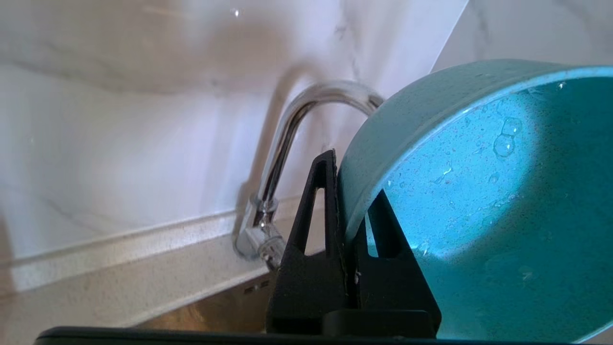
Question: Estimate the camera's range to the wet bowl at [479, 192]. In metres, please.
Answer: 0.172 m.

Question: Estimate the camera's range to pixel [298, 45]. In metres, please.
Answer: 0.409 m.

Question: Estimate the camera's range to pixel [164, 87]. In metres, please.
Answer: 0.349 m.

